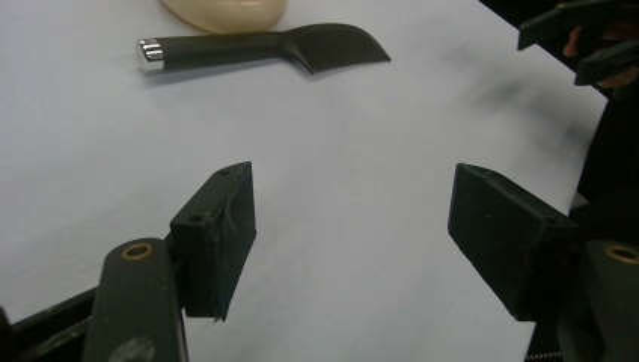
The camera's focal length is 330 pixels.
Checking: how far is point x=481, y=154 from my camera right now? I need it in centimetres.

28.6 cm.

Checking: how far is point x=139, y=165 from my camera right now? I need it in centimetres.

17.1 cm.

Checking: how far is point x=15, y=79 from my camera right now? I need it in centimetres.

17.2 cm.

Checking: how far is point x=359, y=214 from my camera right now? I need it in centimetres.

20.3 cm.

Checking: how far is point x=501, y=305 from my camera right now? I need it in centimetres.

20.3 cm.

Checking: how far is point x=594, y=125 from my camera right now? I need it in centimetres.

39.9 cm.

